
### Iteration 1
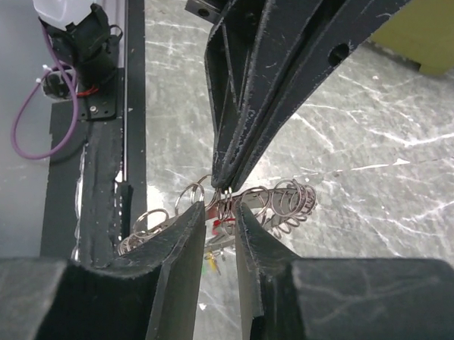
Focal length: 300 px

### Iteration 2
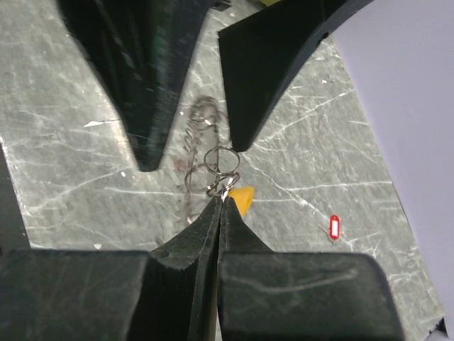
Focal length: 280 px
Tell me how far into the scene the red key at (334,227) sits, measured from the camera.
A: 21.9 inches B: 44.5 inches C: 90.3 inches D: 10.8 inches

A: 21.9 inches

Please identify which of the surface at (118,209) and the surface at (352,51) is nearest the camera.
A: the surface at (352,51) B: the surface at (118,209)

B: the surface at (118,209)

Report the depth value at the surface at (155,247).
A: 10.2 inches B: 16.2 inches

B: 16.2 inches

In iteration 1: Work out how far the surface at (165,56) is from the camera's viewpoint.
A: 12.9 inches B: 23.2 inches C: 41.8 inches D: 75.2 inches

B: 23.2 inches

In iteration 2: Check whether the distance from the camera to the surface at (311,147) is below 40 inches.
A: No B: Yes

B: Yes

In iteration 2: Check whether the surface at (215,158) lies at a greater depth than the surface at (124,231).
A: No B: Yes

B: Yes

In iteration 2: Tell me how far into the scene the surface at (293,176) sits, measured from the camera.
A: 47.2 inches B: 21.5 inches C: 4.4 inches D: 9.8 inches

B: 21.5 inches

